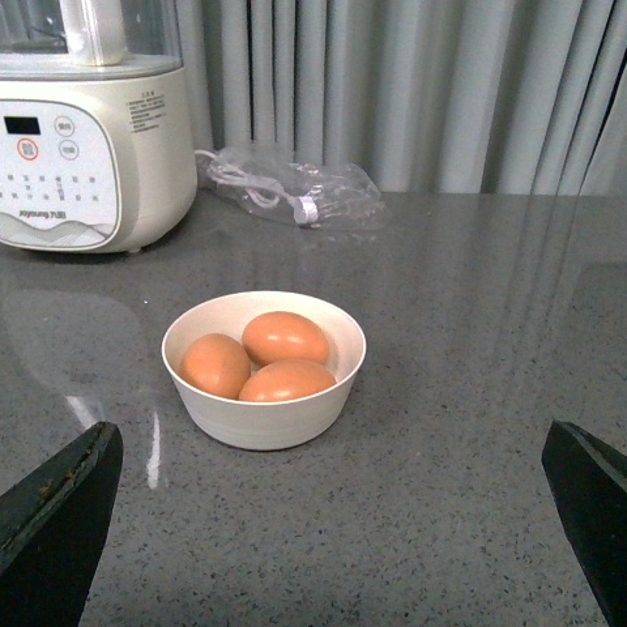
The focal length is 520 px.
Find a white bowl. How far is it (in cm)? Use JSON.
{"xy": [237, 423], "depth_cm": 26.9}
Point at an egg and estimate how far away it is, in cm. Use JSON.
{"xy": [286, 379], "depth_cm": 27.5}
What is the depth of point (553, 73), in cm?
62.3
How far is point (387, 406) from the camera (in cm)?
32.2
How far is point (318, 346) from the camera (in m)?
0.32
